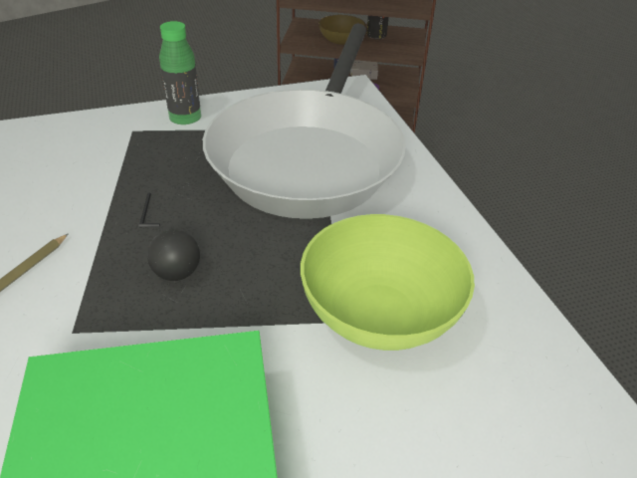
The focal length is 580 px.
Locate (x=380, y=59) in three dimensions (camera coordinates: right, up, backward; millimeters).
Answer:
(212, 613, -1980)

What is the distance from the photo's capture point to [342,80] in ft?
2.62

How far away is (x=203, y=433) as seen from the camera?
38.2 cm

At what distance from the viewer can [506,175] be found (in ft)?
7.62

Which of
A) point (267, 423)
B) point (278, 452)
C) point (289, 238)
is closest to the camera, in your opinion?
point (267, 423)

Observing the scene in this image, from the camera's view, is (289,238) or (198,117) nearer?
(289,238)

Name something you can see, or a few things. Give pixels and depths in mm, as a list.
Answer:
- pan [306, 146]: 750 mm
- bowl [386, 281]: 574 mm
- pencil [5, 281]: 554 mm
- bottle [179, 75]: 741 mm

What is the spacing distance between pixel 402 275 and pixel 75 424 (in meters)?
0.32

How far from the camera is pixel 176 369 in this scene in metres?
0.42

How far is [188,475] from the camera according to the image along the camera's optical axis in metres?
0.36

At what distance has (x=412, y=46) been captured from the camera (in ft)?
6.73

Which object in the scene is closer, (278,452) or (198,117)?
(278,452)

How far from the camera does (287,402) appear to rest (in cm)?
47.6

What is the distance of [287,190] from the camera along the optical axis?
0.68m

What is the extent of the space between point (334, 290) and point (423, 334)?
0.12 meters

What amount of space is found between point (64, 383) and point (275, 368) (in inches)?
6.67

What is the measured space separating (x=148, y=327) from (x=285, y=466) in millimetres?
184

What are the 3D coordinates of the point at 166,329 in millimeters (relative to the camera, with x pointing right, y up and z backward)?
(-138, -82, -528)
